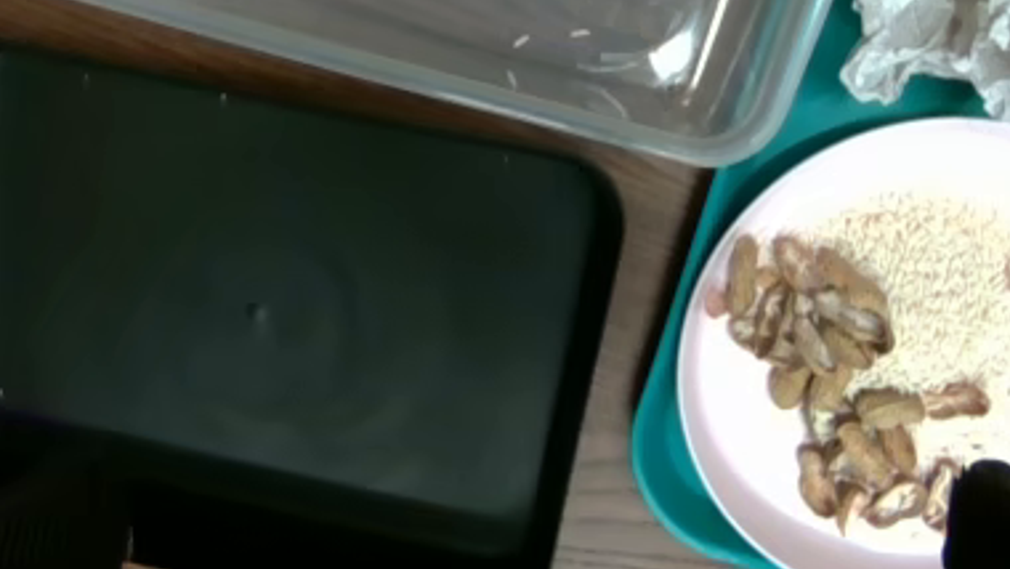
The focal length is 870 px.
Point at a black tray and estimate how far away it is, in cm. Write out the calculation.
Location: (115, 317)
Opposite edges: (161, 565), (258, 102)
Size in the image = sqrt((258 - 161)^2 + (565 - 102)^2) = 473 px
Real size ≈ 18.3 cm
Depth = focal length * real size / size in the image = 870 * 18.3 / 473 = 33.7 cm
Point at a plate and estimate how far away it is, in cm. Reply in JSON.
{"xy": [976, 160], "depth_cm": 30.4}
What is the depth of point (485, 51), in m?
0.322
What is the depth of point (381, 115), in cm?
33.0
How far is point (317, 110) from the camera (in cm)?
33.0
